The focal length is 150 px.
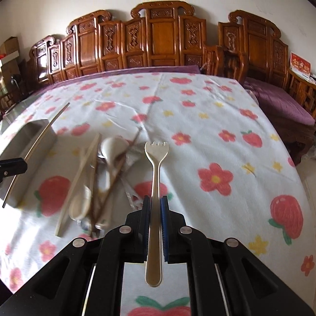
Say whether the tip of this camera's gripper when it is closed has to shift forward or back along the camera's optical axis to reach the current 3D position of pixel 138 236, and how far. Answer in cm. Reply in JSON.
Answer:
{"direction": "back", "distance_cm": 5.2}

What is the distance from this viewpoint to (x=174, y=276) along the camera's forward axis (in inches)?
4.83

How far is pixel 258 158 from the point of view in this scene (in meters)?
0.228

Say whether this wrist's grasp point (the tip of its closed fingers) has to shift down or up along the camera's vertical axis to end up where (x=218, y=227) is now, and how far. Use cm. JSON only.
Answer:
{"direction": "down", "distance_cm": 4.2}

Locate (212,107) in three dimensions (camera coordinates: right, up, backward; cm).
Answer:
(13.8, 12.9, -34.7)

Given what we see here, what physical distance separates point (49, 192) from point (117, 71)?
3.728 feet

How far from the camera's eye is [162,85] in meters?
0.452

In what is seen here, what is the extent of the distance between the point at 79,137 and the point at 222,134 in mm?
297

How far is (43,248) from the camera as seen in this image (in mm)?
135

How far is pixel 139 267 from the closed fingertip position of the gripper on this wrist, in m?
0.080

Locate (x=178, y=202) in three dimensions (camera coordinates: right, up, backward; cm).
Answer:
(2.6, -5.7, -18.6)

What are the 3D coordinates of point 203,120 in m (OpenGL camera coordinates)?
(0.098, 0.081, -0.307)

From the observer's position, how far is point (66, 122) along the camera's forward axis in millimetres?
345

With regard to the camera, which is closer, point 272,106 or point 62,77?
point 272,106

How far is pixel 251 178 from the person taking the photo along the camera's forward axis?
0.201 metres

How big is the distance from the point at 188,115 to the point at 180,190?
192 mm

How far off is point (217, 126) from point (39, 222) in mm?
371

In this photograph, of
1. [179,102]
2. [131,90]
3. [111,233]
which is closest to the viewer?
[111,233]

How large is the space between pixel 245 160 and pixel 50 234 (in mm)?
329

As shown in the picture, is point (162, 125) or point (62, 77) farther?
point (62, 77)

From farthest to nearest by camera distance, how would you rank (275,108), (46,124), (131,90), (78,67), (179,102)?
(78,67), (275,108), (131,90), (179,102), (46,124)

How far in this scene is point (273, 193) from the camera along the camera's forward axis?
179 mm

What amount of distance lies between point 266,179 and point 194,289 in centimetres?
22.7

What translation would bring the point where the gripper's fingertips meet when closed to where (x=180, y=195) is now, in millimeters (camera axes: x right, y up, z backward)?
(31, -7, -64)

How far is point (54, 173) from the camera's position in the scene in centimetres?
22.6

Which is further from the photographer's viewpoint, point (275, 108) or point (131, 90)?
point (275, 108)

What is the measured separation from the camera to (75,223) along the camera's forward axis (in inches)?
6.53
